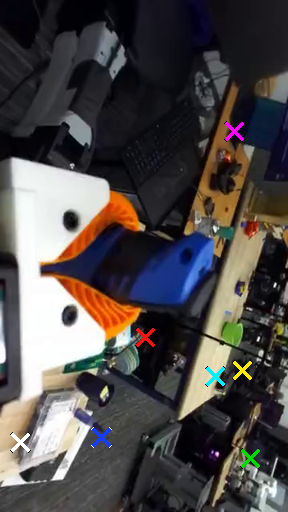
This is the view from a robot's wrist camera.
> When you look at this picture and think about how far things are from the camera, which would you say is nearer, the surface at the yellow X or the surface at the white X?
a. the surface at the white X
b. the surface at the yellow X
a. the surface at the white X
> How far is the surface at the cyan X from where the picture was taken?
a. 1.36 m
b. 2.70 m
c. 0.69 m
b. 2.70 m
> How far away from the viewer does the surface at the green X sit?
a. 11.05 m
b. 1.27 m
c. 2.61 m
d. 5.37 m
d. 5.37 m
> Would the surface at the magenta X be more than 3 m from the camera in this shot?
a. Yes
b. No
b. No
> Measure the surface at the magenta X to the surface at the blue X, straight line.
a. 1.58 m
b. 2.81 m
b. 2.81 m
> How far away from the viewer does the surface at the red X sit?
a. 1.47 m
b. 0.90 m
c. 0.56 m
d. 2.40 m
d. 2.40 m
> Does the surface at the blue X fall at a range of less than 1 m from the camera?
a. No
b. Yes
a. No
